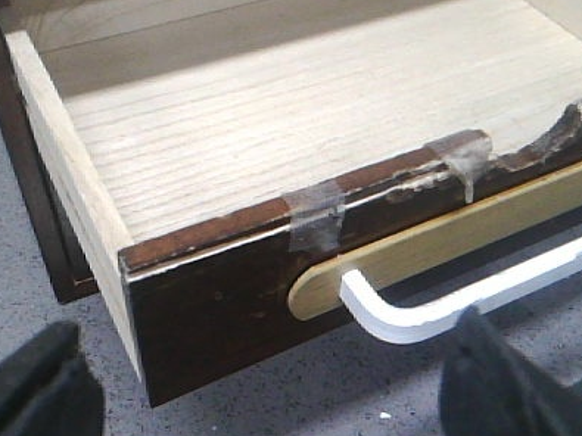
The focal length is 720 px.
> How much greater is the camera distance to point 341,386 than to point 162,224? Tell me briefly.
The depth gap between point 162,224 and the farther point 341,386 is 7.8 centimeters.
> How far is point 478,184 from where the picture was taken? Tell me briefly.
Point 478,184 has a depth from the camera of 26.4 centimeters.
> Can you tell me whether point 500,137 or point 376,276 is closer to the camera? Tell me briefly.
Comparing point 500,137 and point 376,276, the smaller distance from the camera belongs to point 376,276.
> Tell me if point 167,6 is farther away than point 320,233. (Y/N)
Y
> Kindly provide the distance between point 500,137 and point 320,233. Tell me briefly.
In the real scene, point 500,137 and point 320,233 are separated by 15.7 centimeters, point to point.
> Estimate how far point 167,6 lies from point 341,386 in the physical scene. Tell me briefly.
Between point 341,386 and point 167,6, the distance is 23.3 centimeters.
